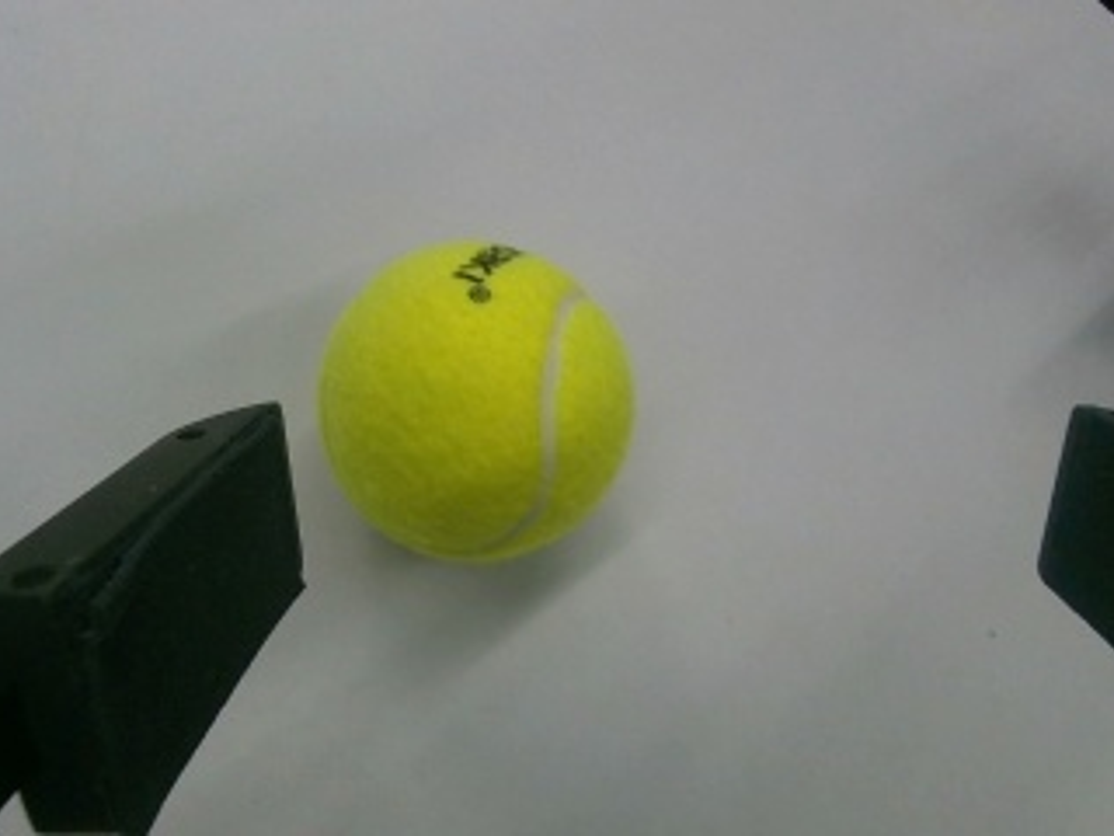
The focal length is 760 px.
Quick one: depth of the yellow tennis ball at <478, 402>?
The depth is 131 millimeters.
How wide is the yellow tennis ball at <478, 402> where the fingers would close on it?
Probably around 60 millimeters.
